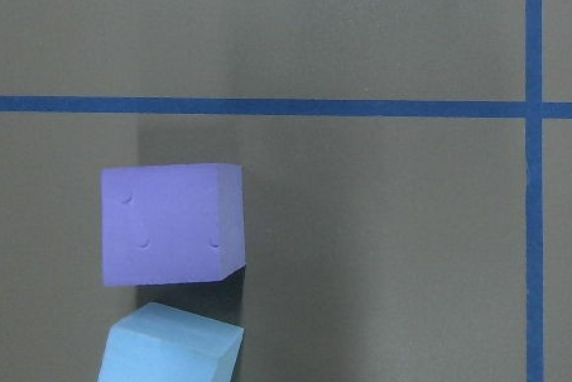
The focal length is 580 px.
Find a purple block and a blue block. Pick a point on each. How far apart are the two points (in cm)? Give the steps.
Purple block: pixel (172, 218), depth ≈ 30.2 cm
Blue block: pixel (168, 359), depth ≈ 29.8 cm
Gap across the image ≈ 7.2 cm
Depth gap = 30.2 − 29.8 = 0.4 cm
Total distance = √(gap across the image² + depth gap²) = √(7.2² + 0.4²) = 7.2 cm
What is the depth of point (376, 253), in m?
0.358
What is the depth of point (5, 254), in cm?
36.5
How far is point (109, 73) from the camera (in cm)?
37.2
